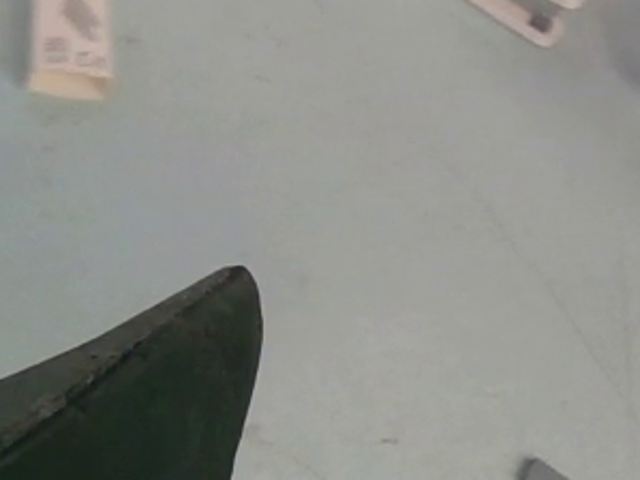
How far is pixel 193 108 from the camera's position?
43.1 centimetres

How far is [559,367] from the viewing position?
16.69 inches

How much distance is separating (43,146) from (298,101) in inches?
4.56

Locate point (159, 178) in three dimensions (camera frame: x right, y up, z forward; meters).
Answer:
(-0.064, 0.026, 0.407)

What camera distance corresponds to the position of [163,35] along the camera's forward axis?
44.8 cm

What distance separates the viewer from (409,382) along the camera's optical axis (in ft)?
1.297

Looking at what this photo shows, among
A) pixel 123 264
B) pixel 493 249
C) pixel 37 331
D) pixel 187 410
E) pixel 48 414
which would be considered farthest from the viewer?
pixel 493 249

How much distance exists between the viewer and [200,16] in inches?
18.12

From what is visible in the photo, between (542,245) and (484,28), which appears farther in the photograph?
(484,28)

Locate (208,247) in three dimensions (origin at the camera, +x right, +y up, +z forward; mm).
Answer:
(-43, -2, 398)

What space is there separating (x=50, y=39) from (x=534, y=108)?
9.92 inches

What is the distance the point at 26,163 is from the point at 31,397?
30.3cm

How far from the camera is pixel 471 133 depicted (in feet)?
1.583

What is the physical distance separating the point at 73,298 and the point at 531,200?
227 mm

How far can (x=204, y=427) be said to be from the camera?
0.435ft

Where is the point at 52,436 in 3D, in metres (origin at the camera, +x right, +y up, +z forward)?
(-0.024, -0.018, 0.095)

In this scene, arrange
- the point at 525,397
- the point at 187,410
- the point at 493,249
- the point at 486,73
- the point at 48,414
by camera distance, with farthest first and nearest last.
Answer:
the point at 486,73 > the point at 493,249 > the point at 525,397 > the point at 187,410 > the point at 48,414

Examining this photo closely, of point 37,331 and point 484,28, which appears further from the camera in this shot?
point 484,28

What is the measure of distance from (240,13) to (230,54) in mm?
28

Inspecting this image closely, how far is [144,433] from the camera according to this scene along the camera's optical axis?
0.115 meters

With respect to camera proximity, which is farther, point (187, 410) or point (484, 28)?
point (484, 28)

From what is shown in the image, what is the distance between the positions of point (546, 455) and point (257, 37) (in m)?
0.243

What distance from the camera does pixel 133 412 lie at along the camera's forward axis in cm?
11.1
